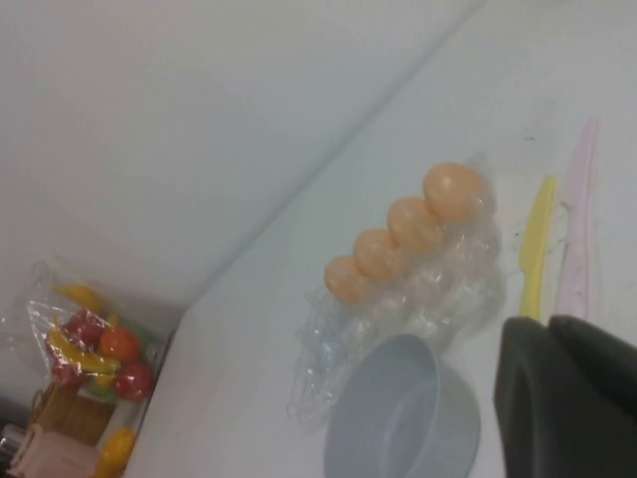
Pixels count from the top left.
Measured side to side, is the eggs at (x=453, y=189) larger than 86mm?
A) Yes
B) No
B) No
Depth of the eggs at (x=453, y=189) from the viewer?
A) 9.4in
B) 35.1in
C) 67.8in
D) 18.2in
D) 18.2in
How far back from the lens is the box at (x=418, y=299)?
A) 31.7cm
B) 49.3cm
B) 49.3cm
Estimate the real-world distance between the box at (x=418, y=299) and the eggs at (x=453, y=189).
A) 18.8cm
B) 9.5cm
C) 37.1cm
B) 9.5cm
